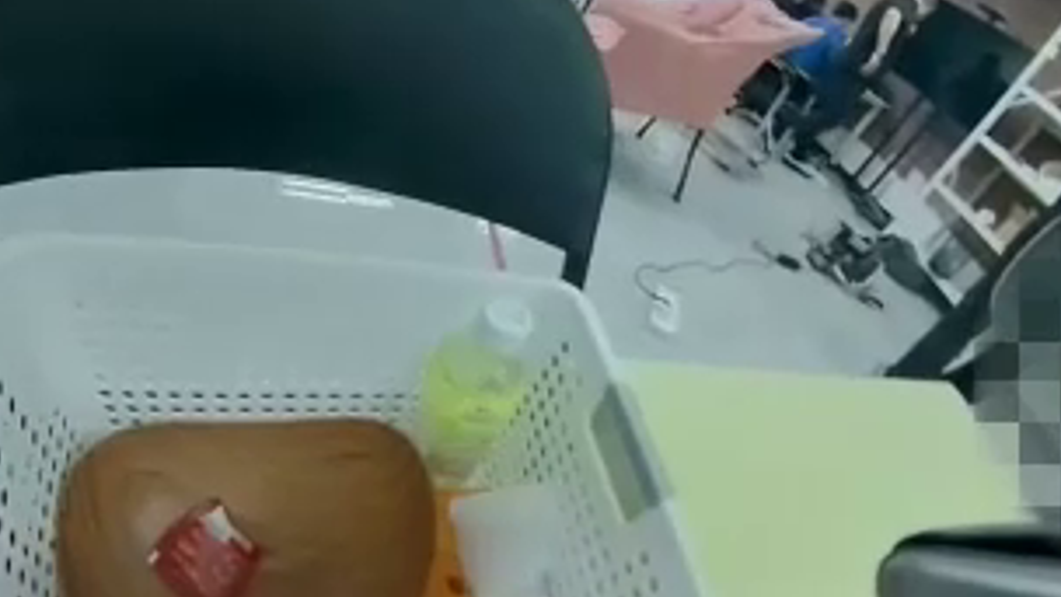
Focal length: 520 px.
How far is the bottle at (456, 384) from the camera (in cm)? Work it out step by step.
Real span ≈ 6.1 cm
Endpoints: (422, 373), (518, 405)
Apparent span = √((518 - 422)² + (405 - 373)²) = 101 px
Depth = focal length · real span / apparent span = 520 · 6.1 / 101 = 31.4 cm
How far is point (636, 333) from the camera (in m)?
1.41
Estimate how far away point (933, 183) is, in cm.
306.0
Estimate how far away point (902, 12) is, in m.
3.25
